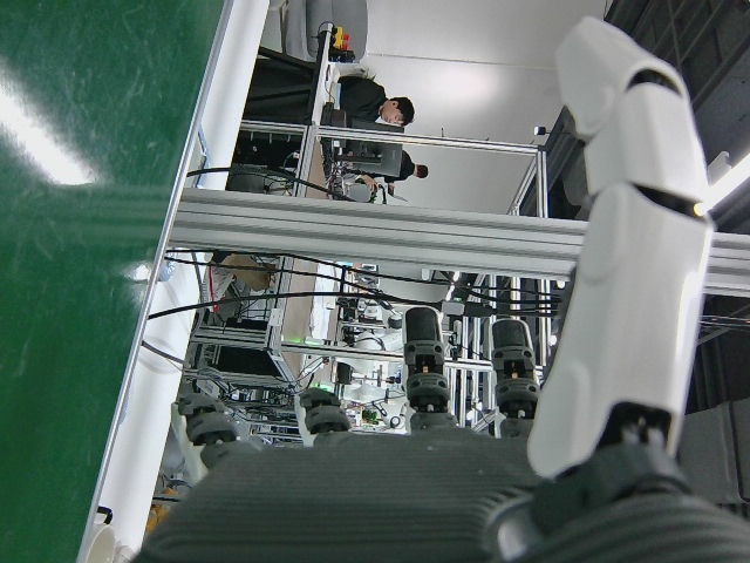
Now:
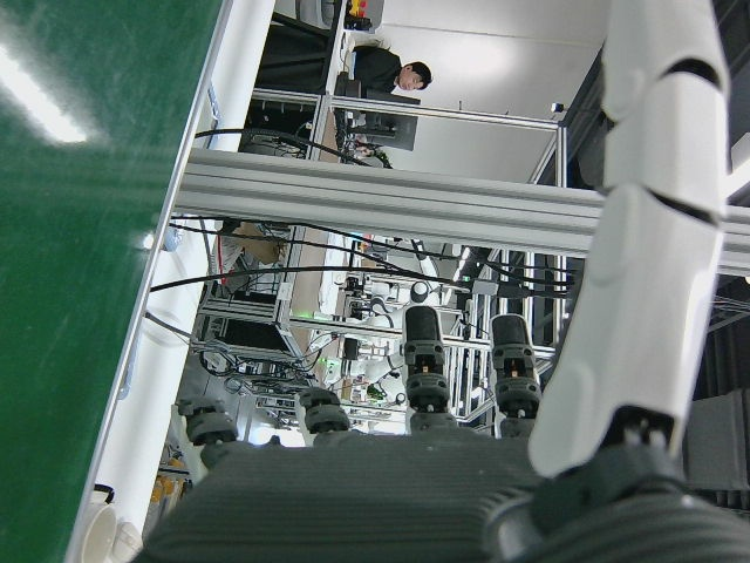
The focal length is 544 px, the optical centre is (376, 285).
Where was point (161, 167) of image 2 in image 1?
[154, 205]
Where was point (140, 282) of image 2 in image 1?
[139, 311]
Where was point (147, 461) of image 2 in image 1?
[142, 486]
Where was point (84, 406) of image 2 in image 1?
[93, 419]
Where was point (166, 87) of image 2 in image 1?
[161, 142]
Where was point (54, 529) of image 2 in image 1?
[68, 527]
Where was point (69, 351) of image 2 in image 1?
[81, 371]
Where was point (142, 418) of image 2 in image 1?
[137, 443]
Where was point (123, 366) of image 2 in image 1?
[125, 385]
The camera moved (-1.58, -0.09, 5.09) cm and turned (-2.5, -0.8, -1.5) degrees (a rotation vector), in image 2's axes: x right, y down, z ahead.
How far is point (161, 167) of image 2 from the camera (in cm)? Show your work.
In image 1: (154, 205)
Lens distortion: small
Corrected for the turn = (154, 205) rotated by (2.5, 0.8, 1.5) degrees = (164, 175)
Disparity in y = 175 − 167 = 8 px, too small to triangulate
Estimated depth ≈ 35.2 cm
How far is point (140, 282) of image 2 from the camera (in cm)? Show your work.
In image 1: (139, 311)
Lens distortion: small
Corrected for the turn = (139, 311) rotated by (2.5, 0.8, 1.5) degrees = (148, 281)
Disparity in x = 148 − 140 = 8 px, too small to triangulate
Estimated depth ≈ 34.4 cm
